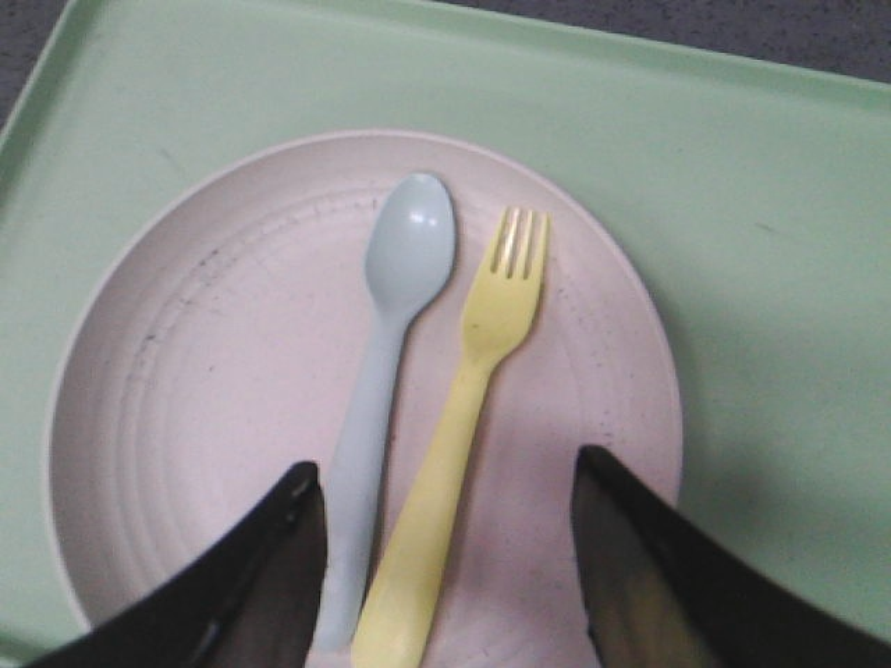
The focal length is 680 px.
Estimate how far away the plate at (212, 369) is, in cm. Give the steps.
True span ~ 20.1 cm
Edges: (70, 354), (679, 431)
Apparent span = sqrt((679 - 70)**2 + (431 - 354)**2) = 614 px
Distance = focal length * true span / apparent span = 680 * 20.1 / 614 = 22.3 cm
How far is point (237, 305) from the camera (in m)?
0.25
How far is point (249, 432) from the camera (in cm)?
23.8
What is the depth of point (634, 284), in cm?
22.5
